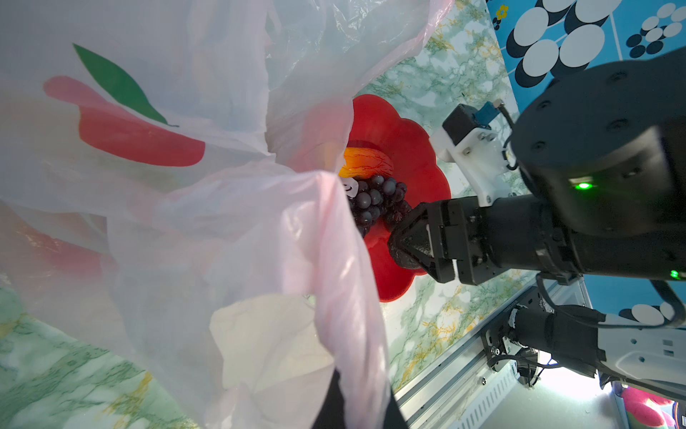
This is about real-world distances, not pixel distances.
- range the spot at pixel (89, 341) to the spot at pixel (438, 71): 0.618 m
- 3D distance between the spot at pixel (416, 374) and the spot at pixel (165, 404): 0.312 m
- spatial distance the spot at pixel (605, 360) to the spot at pixel (576, 245): 0.310 m
- farther one between the spot at pixel (165, 404) and the spot at pixel (576, 245): The spot at pixel (165, 404)
